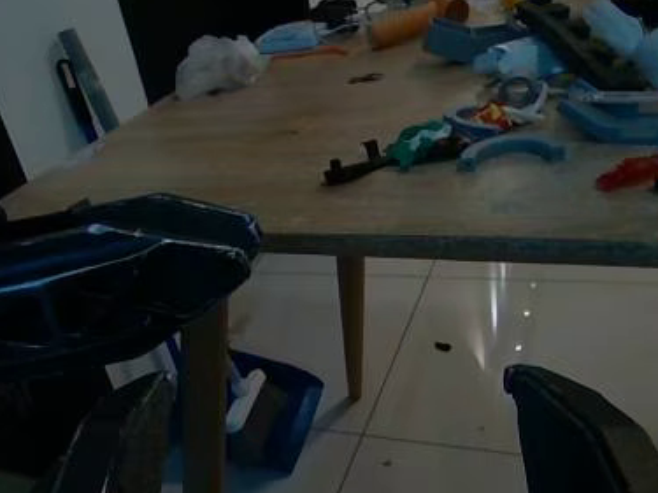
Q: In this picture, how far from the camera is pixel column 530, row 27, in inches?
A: I'd estimate 28.2 inches.
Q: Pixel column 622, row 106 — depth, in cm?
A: Depth: 53.6 centimetres.
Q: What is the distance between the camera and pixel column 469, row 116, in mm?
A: The depth is 590 millimetres.
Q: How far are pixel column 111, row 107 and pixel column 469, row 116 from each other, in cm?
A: About 72.6 centimetres.
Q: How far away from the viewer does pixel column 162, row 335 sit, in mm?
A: About 135 millimetres.
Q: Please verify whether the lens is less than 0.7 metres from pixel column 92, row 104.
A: no
